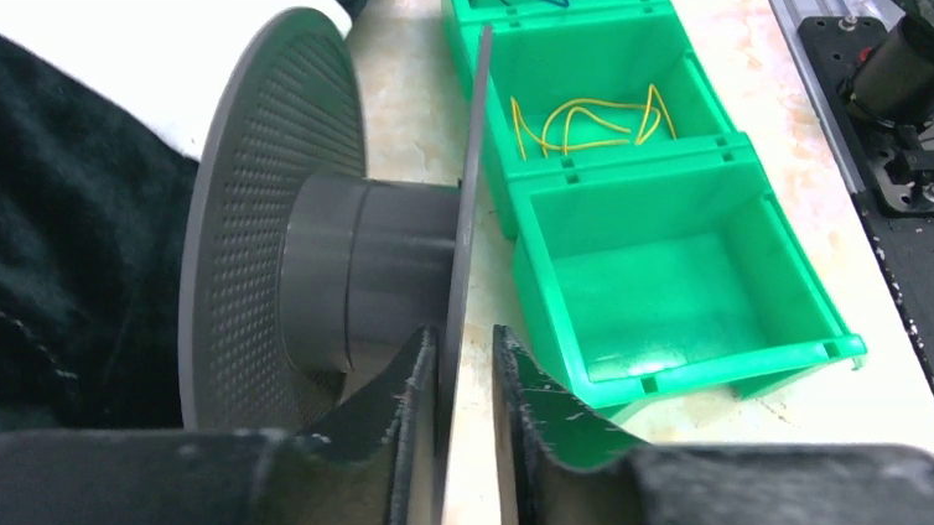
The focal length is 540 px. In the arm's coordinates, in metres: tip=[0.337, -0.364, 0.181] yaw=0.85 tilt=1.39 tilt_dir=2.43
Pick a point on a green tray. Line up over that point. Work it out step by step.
Green tray: at (676, 303)
Going straight down, the gripper lands at: (475, 457)
Offset right in the picture ≈ 0.126 m
Offset up in the picture ≈ 0.093 m
Picture right, in the arm's axes = (cos(yaw), sin(yaw)) = (cos(0.85), sin(0.85)) = (0.660, 0.751)
Picture up, in the arm's axes = (-sin(yaw), cos(yaw)) = (-0.751, 0.660)
Move = offset right × picture right + offset up × picture up = 0.126 × (0.660, 0.751) + 0.093 × (-0.751, 0.660) = (0.013, 0.156) m
Target = tip + move = (0.337, -0.364) + (0.013, 0.156) = (0.350, -0.208) m
Distance to move = √(0.013² + 0.156²) = 0.157 m
Lined up already (within 0.02 m)? 0.157 ≥ 0.02, so no
